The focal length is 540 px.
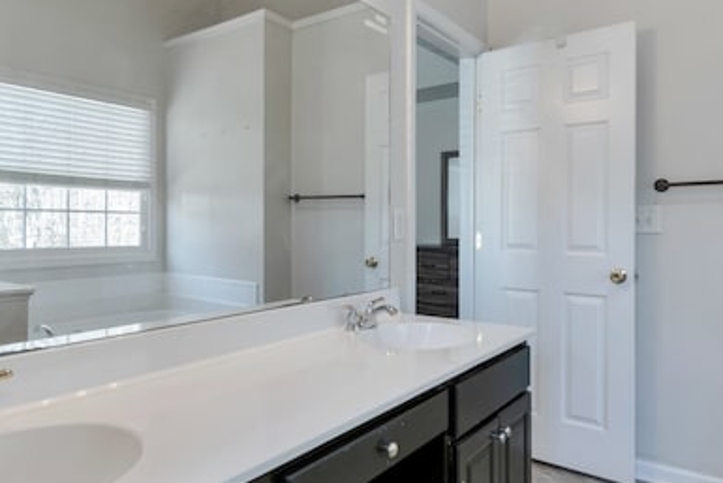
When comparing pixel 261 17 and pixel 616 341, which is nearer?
pixel 261 17

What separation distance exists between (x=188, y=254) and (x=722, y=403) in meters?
2.24

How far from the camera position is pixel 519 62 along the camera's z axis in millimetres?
2587

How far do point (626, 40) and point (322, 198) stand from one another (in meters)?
1.52

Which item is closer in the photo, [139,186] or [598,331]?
[139,186]

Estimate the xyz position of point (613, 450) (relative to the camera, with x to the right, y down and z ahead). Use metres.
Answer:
(1.07, 0.89, 2.40)

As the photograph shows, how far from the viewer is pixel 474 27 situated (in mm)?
2671

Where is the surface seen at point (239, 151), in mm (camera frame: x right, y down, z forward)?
(-355, -260, 1516)

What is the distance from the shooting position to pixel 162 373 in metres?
1.19

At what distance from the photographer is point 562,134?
248 cm

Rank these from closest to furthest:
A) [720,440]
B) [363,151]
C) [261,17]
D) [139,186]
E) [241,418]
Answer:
1. [241,418]
2. [139,186]
3. [261,17]
4. [363,151]
5. [720,440]

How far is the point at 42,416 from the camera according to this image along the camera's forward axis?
911 mm

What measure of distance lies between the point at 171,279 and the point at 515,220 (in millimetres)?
1795

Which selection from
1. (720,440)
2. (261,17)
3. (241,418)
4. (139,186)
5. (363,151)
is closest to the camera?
(241,418)

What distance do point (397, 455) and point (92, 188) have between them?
881 millimetres

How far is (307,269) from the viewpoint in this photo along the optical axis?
5.66 ft

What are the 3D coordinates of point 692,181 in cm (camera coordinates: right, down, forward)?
(137, -25, 233)

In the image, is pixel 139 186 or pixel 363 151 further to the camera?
pixel 363 151

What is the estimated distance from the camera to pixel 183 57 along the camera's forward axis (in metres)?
1.34

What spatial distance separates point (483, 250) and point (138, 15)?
197cm

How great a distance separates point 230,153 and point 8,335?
726 millimetres

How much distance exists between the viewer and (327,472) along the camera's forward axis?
0.91m

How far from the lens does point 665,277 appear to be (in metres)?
2.41
